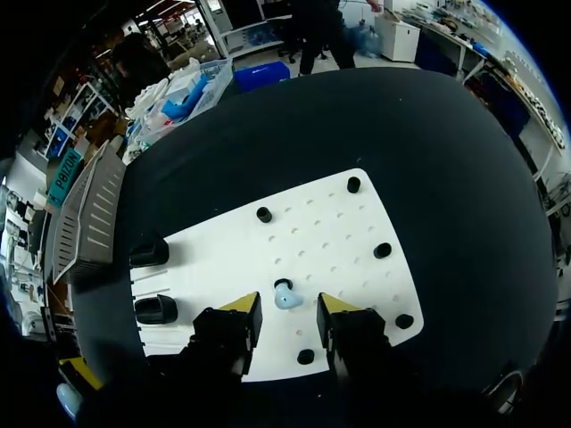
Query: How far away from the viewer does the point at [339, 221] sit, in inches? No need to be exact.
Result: 6 inches from the camera.
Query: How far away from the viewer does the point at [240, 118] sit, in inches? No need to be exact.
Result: 9 inches from the camera.
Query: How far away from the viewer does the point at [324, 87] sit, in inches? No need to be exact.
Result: 9 inches from the camera.
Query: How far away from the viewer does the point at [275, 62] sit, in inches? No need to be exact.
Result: 35 inches from the camera.
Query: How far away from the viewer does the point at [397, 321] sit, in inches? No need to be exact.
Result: 4 inches from the camera.
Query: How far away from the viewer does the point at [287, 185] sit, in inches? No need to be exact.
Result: 7 inches from the camera.
